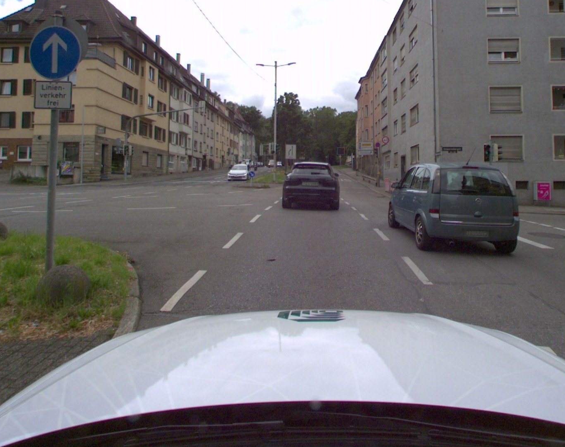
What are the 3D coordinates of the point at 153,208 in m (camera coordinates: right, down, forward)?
(-4.10, -0.55, 13.10)

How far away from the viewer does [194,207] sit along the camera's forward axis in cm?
1355

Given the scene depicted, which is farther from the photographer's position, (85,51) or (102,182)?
(102,182)

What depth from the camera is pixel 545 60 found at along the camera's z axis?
65.8ft

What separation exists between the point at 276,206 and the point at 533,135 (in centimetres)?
1574

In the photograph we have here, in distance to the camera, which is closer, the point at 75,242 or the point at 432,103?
the point at 75,242

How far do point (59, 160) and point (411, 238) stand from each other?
98.5 ft

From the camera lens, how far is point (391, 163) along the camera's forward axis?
35.3m

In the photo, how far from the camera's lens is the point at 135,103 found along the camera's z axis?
39.9 metres

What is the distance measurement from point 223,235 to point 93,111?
29828 mm

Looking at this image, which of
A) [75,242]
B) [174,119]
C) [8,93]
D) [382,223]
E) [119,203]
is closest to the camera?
[75,242]

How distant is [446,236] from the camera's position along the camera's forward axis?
6.46m

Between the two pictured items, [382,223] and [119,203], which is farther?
[119,203]

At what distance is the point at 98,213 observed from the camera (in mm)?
11371

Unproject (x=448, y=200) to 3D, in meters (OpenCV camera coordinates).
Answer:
(2.71, -0.38, 6.42)

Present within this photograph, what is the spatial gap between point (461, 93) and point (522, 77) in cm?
342

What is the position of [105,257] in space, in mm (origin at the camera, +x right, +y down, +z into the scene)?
(-2418, 423, 5793)

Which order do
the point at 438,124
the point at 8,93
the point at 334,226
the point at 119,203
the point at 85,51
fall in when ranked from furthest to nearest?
the point at 8,93 > the point at 438,124 > the point at 119,203 > the point at 334,226 > the point at 85,51

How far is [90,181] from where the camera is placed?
3328 cm

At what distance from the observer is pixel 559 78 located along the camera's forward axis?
65.8 ft

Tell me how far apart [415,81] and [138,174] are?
28841 mm

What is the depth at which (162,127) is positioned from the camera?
47032 millimetres

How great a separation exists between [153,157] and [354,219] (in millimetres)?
38267
